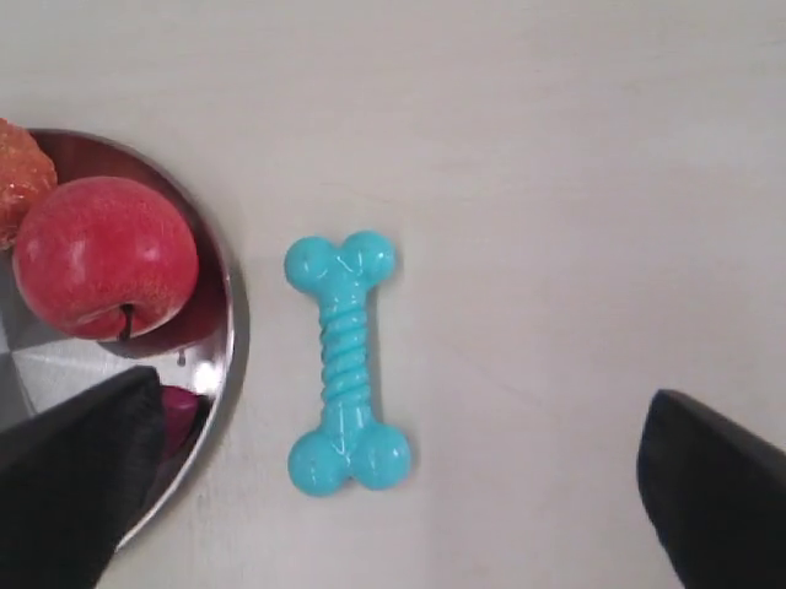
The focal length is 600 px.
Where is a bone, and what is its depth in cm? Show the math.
Location: (346, 363)
Endpoints: (333, 243), (351, 478)
Size in the image = sqrt((351 - 333)^2 + (478 - 243)^2) = 236 px
Real size ≈ 12.0 cm
Distance from the camera = focal length * real size / size in the image = 600 * 12.0 / 236 = 30.5 cm
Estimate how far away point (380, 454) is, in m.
0.292
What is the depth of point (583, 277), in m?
0.333
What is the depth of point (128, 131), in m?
0.381
